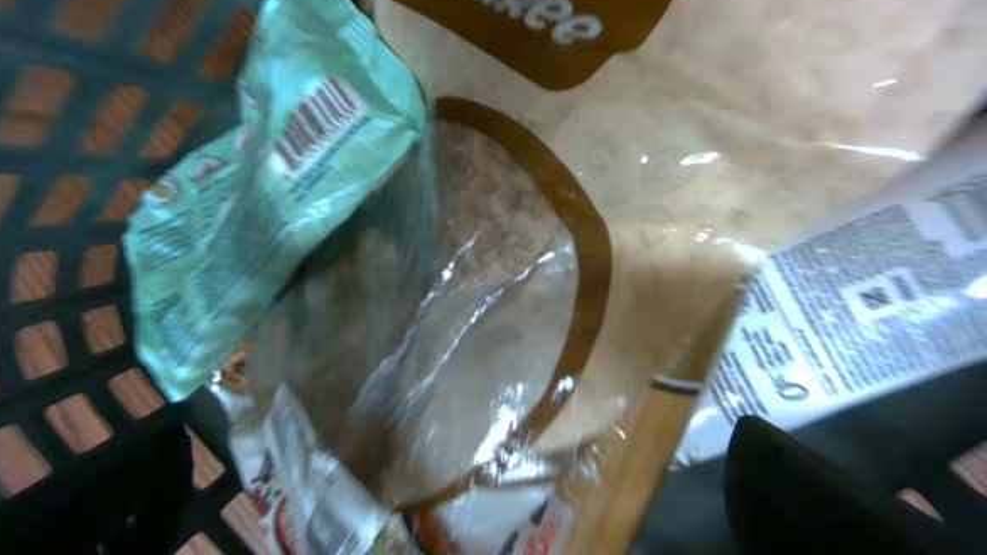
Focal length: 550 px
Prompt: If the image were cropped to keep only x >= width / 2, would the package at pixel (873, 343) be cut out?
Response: No

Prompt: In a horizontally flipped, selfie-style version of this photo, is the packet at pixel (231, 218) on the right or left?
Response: Right

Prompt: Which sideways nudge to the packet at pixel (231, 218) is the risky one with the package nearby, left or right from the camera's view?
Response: Right

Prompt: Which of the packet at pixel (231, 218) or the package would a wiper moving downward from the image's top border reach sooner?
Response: The packet

